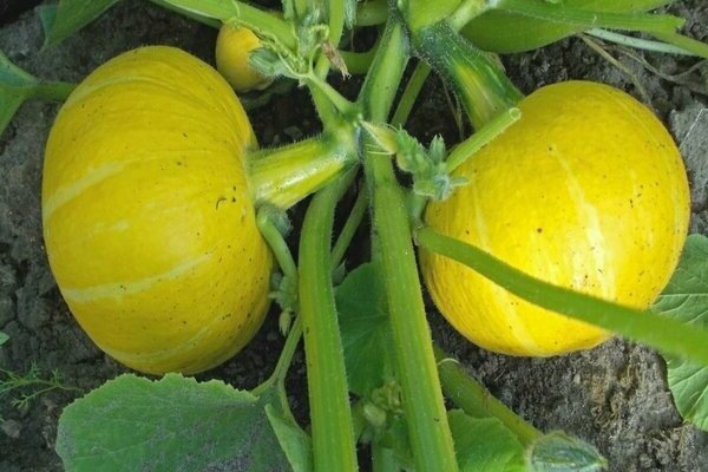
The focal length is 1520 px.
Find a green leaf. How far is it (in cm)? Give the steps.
Location: (365, 329)
Endpoints: (360, 266), (368, 393)
Apparent size = √((368 - 360)² + (393 - 266)²) = 127 px
Physical size ≈ 9.5 cm
Depth = focal length × physical size / apparent size = 1520 × 9.5 / 127 = 113.7 cm
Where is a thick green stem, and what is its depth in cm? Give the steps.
Location: (479, 398)
Endpoints: (434, 349), (533, 440)
Apparent size = √((533 - 434)² + (440 - 349)²) = 134 px
Physical size ≈ 9.8 cm
Depth = focal length × physical size / apparent size = 1520 × 9.8 / 134 = 111.2 cm
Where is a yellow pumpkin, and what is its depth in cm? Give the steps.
Location: (156, 214)
Endpoints: (132, 51), (177, 369)
Apparent size = √((177 - 132)² + (369 - 51)²) = 321 px
Physical size ≈ 22.4 cm
Depth = focal length × physical size / apparent size = 1520 × 22.4 / 321 = 106.1 cm
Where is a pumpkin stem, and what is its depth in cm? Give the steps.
Location: (300, 168)
Endpoints: (251, 189), (355, 143)
Apparent size = √((355 - 251)² + (189 - 143)²) = 114 px
Physical size ≈ 8.2 cm
Depth = focal length × physical size / apparent size = 1520 × 8.2 / 114 = 109.3 cm
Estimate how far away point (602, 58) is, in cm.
126.4
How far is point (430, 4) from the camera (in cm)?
109.2
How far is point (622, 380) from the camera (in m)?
1.212
